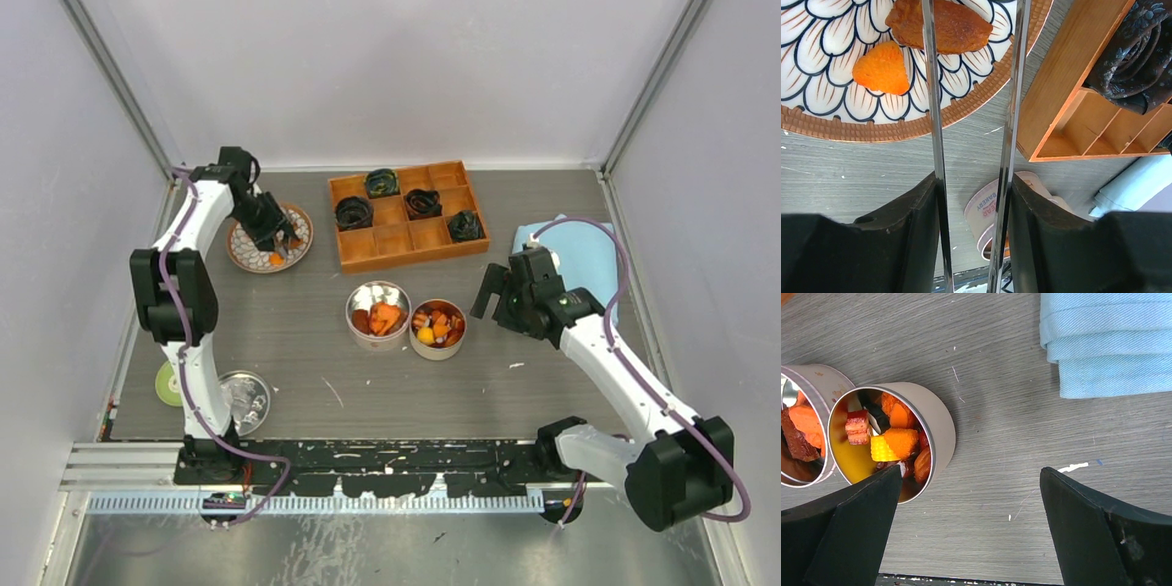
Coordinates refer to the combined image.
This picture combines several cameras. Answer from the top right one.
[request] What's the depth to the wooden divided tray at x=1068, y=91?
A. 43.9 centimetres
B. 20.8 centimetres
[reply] B.
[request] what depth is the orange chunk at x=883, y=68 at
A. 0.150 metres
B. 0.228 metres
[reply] A.
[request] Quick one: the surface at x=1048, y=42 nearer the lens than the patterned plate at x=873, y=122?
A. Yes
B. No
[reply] B.
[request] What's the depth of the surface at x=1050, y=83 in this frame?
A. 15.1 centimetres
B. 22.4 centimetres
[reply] B.
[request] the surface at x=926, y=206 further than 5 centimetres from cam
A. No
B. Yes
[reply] B.
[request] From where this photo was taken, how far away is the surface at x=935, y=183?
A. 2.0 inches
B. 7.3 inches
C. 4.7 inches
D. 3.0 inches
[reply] C.
